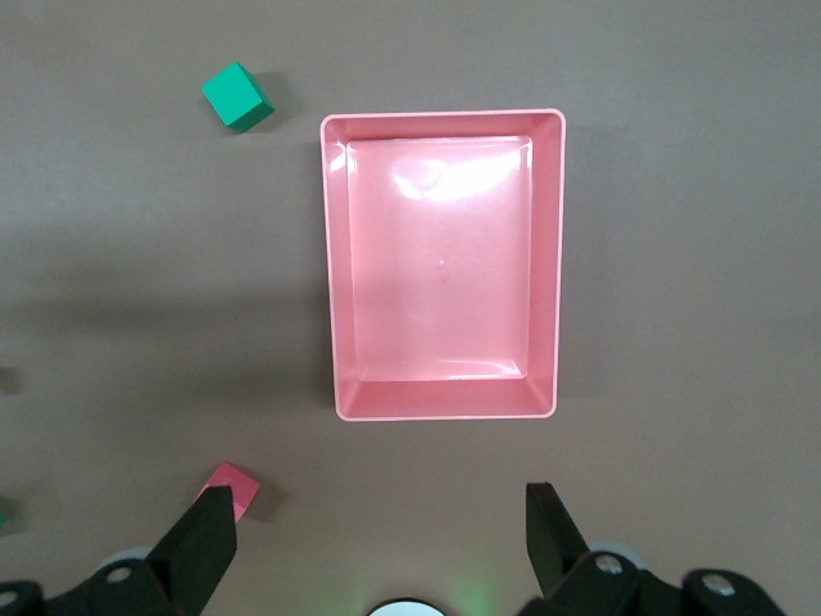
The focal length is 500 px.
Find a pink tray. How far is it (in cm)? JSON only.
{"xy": [443, 202], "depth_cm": 59.5}
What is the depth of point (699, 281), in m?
0.609
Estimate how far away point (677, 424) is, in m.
0.647
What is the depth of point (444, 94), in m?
0.572
